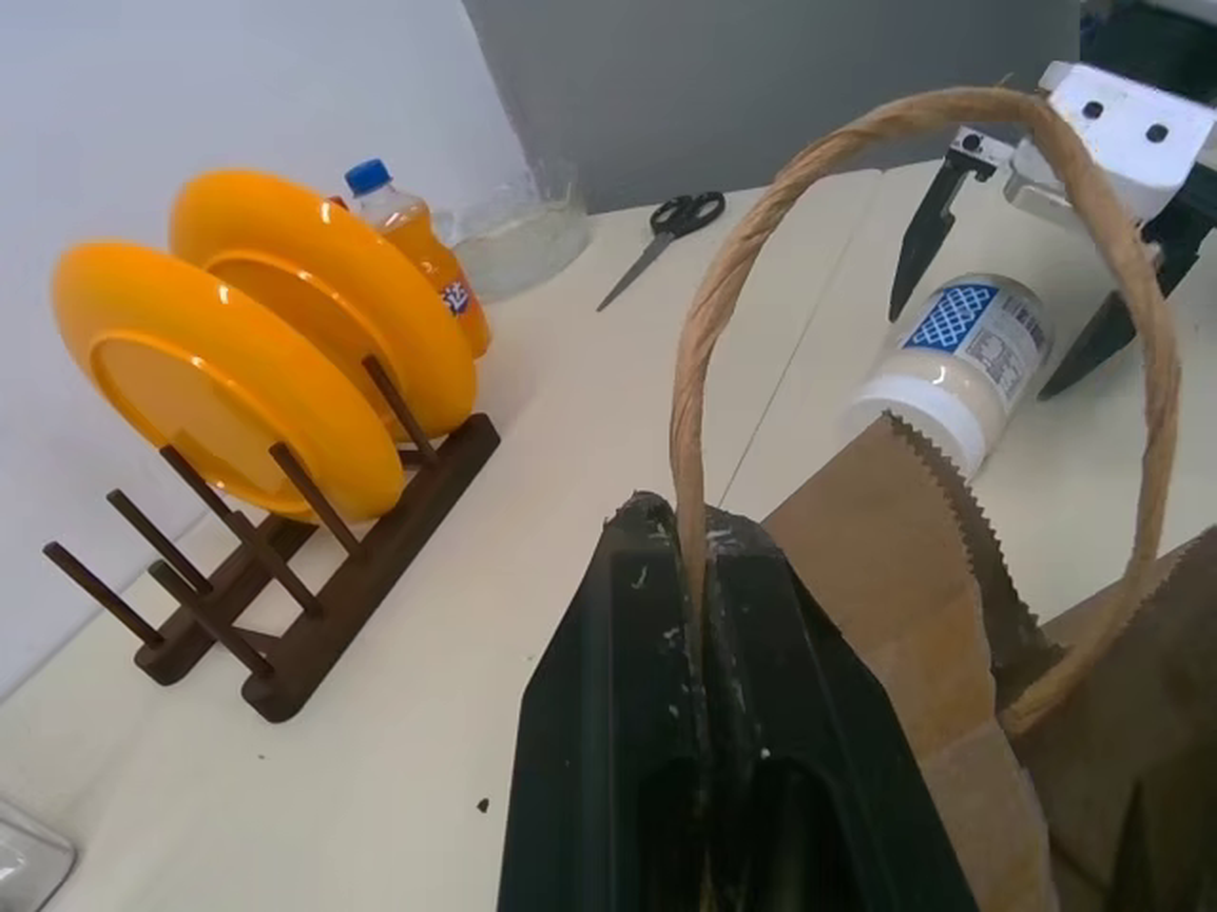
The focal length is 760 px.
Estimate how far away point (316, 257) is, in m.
0.397
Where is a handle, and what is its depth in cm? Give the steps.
Location: (681, 217)
Edge pixels: (652, 229), (723, 197)
Apparent span = √((723 - 652)² + (229 - 197)²) = 78 px
Actual span ≈ 7.3 cm
Depth = focal length · actual span / apparent span = 760 · 7.3 / 78 = 71.1 cm
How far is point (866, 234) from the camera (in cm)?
53.2
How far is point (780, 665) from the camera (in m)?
0.064
